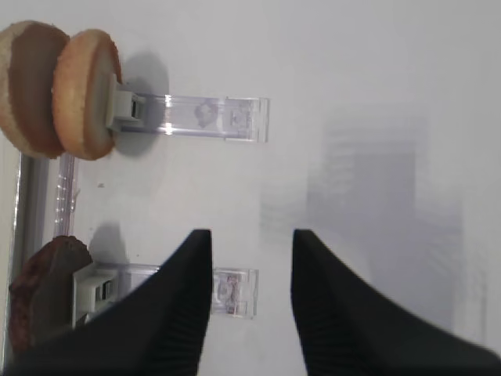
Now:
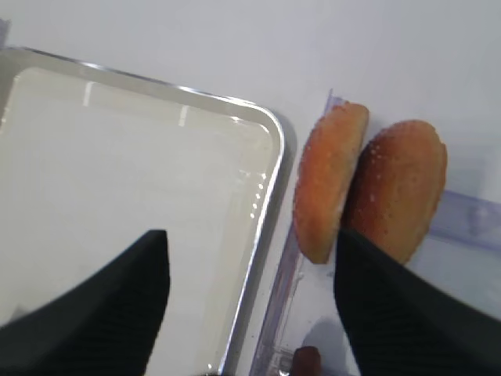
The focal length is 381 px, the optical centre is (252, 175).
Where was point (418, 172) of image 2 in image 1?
[70, 60]
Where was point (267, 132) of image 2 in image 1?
hidden
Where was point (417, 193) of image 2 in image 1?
[70, 75]
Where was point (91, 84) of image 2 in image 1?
out of view
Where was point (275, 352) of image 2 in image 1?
hidden
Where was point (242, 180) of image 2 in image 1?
hidden
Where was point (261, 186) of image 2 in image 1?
hidden
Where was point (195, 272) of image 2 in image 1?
out of view
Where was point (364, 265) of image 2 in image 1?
on the gripper
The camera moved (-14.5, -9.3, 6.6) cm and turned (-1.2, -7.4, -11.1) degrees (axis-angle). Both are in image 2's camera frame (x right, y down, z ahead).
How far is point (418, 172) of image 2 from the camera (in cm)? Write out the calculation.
In image 1: (70, 60)
Lens distortion: small
Without the rotation = (70, 60) rotated by (1.2, 7.4, 11.1) degrees = (151, 30)
Disparity in x = 151 - 418 = -267 px
Pixels from centre = 151 - 252 = -101 px
Depth = (focal length * move right - pixels from centre * move ahead) / disparity = (381 * (-14.5) - (-101) * 6.6) / (-267) = (-5524.5 - (-666.6)) / (-267) = -4857.9 / (-267) = 18.2 cm
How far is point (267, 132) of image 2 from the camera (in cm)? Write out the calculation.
In image 1: hidden, so can't triangulate
Estimated depth: about 28.9 cm
